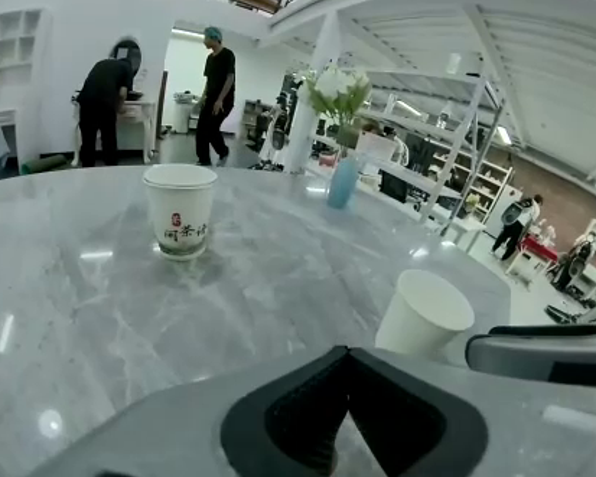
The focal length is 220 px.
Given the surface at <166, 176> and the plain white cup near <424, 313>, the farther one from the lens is the surface at <166, 176>.
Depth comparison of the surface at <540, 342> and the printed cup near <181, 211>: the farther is the printed cup near <181, 211>.
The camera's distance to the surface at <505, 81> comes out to 183.0 cm.
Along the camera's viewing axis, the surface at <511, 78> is 177.7 cm out.
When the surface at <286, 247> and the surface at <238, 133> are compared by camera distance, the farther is the surface at <238, 133>.
